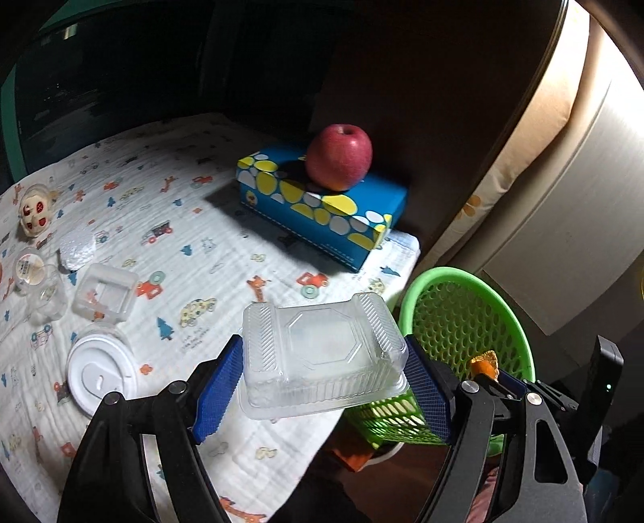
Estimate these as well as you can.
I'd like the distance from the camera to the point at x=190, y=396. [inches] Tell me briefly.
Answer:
From the viewpoint of this photo, the point at x=190, y=396 is 2.6 in away.
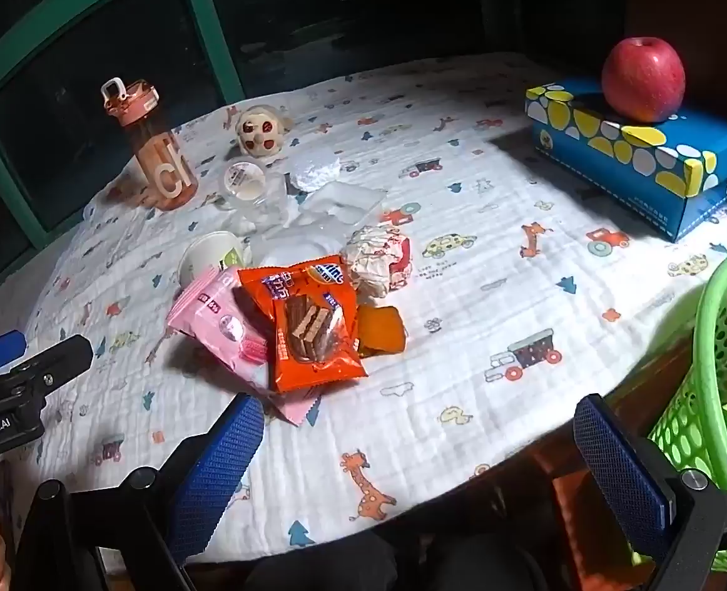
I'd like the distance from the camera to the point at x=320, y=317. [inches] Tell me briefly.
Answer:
From the viewpoint of this photo, the point at x=320, y=317 is 10.2 in away.
